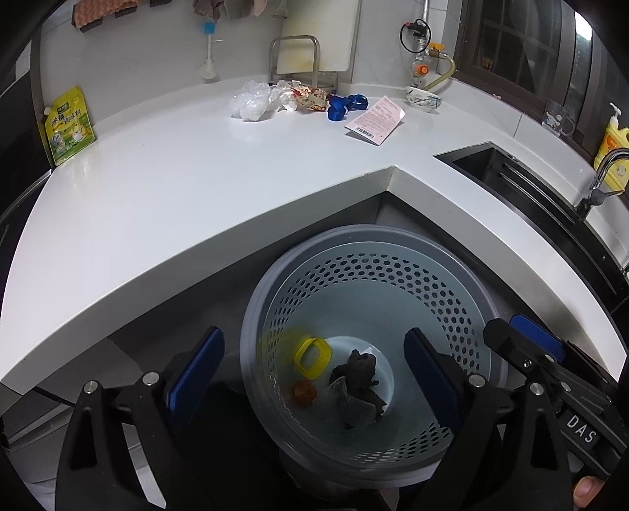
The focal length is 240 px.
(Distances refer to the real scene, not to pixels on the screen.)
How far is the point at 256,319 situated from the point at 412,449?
21.0 centimetres

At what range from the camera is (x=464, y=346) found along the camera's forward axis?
24.5 cm

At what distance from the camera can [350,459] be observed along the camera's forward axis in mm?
156

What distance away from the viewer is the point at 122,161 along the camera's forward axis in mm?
242

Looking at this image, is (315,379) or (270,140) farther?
(315,379)

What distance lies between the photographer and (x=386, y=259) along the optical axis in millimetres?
298

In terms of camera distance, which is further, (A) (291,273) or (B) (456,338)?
(B) (456,338)

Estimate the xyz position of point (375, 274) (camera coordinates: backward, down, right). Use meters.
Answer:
(-0.321, 0.015, 0.083)

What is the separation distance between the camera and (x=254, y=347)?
178 millimetres

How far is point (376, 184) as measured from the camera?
25.3cm

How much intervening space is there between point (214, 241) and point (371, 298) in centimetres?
25.7

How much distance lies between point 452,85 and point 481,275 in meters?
0.71

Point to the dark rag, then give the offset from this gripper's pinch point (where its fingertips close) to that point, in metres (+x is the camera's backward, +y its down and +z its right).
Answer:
(360, 370), offset (-0.251, 0.149, 0.079)

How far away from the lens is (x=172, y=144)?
0.879ft

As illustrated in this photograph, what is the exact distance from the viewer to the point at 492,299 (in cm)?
23.2

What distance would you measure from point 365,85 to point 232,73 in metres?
0.39

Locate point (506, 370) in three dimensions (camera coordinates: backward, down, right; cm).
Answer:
(-16.9, 10.9, 19.7)

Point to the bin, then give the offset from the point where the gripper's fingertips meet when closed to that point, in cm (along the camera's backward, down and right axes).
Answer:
[464,283], offset (-11.6, -1.1, 17.9)

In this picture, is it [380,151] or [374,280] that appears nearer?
[380,151]
